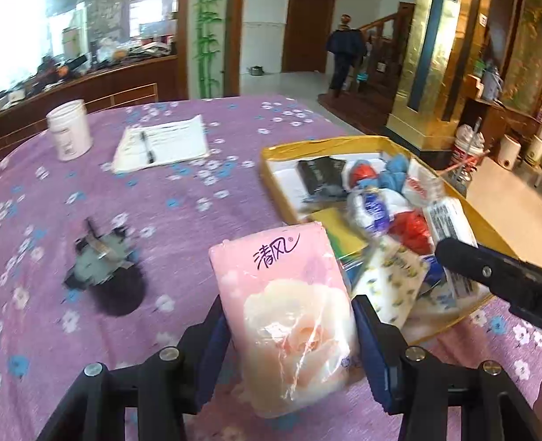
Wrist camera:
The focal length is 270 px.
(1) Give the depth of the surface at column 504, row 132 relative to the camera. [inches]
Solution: Approx. 92.4 inches.
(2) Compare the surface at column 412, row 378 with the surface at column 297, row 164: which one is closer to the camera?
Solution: The surface at column 412, row 378.
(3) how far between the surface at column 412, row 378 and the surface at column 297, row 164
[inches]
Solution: Approx. 14.6 inches.
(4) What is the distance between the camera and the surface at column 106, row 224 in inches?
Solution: Approx. 12.0 inches.
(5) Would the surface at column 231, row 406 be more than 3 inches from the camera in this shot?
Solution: Yes.
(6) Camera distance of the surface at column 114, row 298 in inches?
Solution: Approx. 7.9 inches.
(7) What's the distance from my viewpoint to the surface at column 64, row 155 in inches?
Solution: Approx. 16.9 inches.
